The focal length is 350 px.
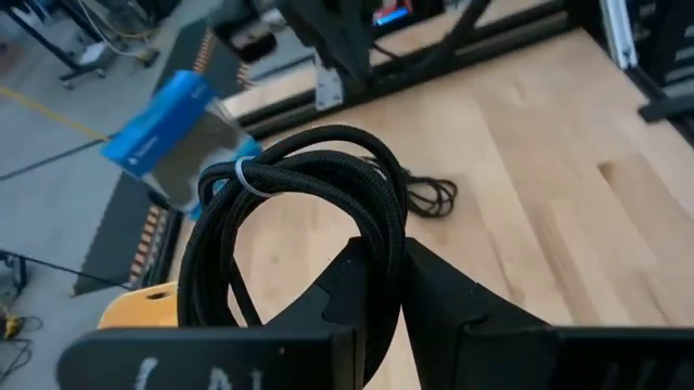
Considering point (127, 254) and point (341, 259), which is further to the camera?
point (127, 254)

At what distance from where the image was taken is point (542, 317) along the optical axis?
34.8 centimetres

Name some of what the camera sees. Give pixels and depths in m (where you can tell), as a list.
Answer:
- coil [382,232]: 0.094 m
- white tie [241,174]

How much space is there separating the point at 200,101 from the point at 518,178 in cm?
45.5

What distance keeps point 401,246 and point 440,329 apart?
2.9 centimetres

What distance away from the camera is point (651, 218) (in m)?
0.361

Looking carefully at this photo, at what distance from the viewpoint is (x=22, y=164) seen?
312.4cm

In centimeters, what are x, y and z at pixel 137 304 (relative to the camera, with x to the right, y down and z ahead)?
(-28.4, 14.3, 46.4)

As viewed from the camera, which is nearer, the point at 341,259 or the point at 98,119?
the point at 341,259

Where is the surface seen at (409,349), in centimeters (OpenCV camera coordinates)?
(6.4, 16.3, 37.7)

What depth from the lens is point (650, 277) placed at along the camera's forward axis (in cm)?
33.3

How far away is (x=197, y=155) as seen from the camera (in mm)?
560

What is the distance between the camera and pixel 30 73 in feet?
14.889

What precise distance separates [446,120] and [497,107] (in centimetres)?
7.4

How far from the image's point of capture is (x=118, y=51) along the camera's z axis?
3552 millimetres

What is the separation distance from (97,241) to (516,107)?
2.403 m

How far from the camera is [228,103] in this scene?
2.558ft

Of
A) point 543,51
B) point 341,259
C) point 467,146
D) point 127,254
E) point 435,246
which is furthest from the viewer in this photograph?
point 127,254
